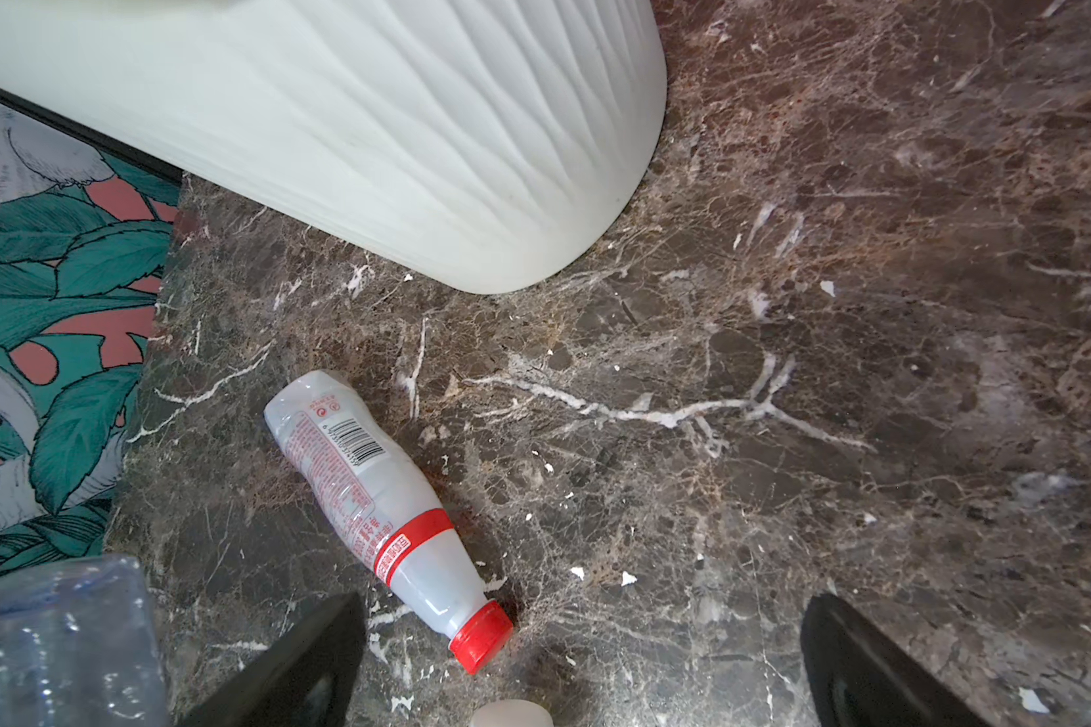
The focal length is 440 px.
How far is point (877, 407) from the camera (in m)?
0.189
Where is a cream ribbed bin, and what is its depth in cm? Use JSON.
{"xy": [364, 128], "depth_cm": 15.4}
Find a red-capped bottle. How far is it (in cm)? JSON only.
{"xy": [378, 496], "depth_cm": 24.3}
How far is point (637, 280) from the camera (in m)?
0.255
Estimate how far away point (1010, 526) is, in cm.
16.3
